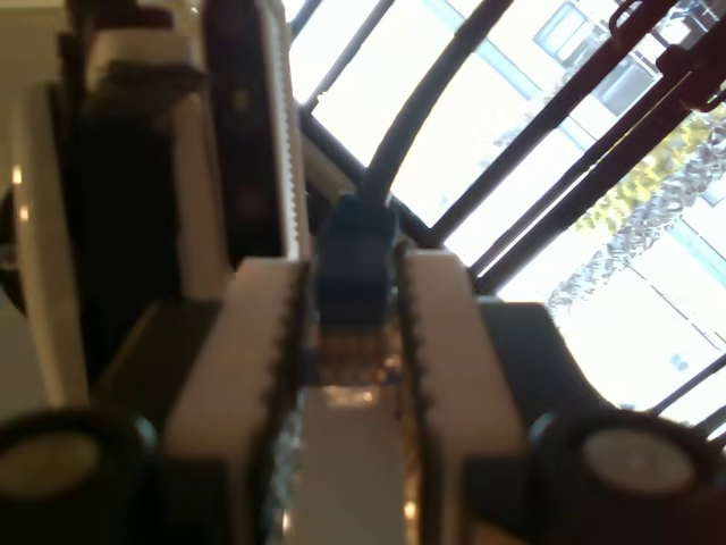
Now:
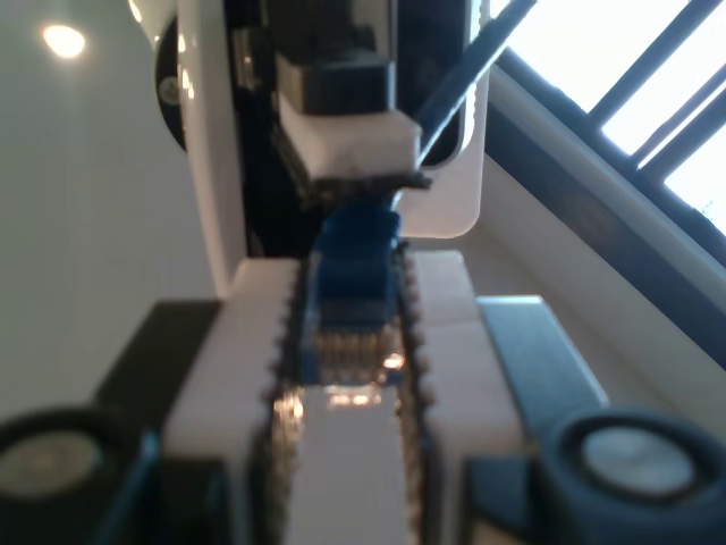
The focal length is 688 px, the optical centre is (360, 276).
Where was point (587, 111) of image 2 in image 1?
[429, 227]
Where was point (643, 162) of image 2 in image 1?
[482, 273]
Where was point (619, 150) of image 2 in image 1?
[458, 263]
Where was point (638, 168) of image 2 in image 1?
[477, 278]
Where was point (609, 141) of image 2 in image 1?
[449, 254]
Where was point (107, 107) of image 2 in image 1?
out of view
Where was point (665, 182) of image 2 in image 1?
[497, 294]
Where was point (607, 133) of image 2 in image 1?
[447, 247]
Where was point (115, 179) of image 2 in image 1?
out of view
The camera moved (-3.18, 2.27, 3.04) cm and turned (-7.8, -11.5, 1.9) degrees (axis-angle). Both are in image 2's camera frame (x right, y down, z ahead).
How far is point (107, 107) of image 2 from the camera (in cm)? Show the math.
Same point in image 1: out of view, so can't triangulate
Estimated depth ~ 243.3 cm
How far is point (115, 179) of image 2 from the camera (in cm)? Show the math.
Same point in image 1: out of view, so can't triangulate
Estimated depth ~ 245.2 cm
